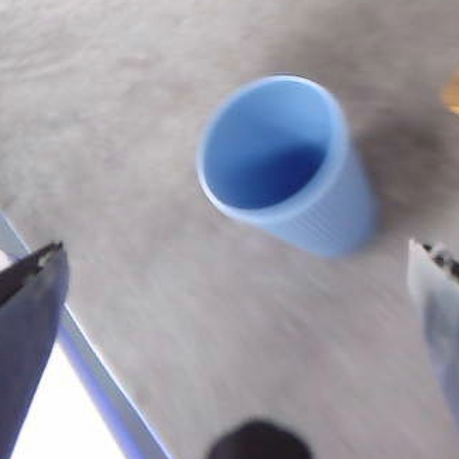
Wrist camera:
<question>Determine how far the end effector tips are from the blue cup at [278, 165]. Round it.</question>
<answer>Distance is 10 in.</answer>
